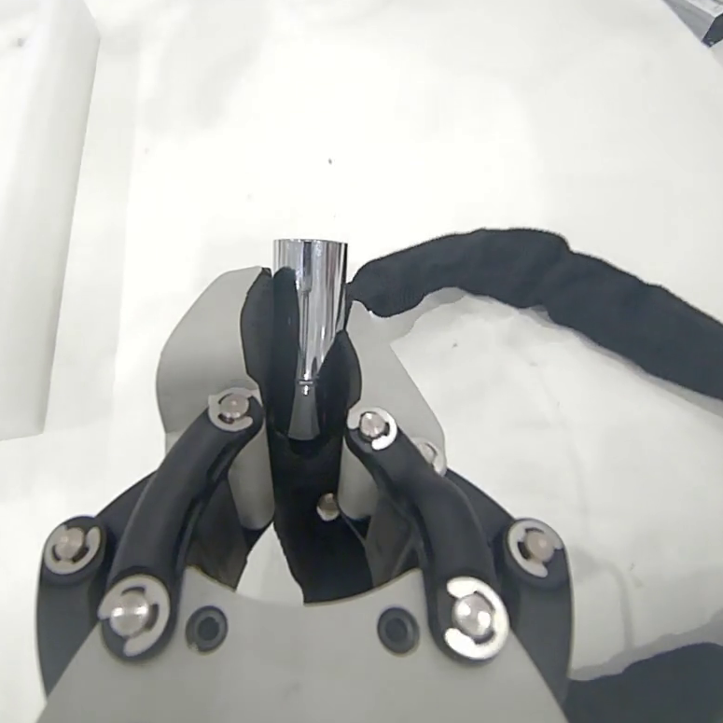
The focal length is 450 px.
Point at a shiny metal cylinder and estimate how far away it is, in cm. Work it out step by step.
Location: (316, 264)
Endpoints: (307, 439), (309, 240)
Apparent size = sqrt((309 - 307)^2 + (439 - 240)^2) = 199 px
Physical size ≈ 4.8 cm
Distance from the camera = focal length * physical size / apparent size = 450 * 4.8 / 199 = 10.9 cm
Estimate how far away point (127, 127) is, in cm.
28.0
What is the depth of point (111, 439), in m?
0.19
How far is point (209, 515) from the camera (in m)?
0.07
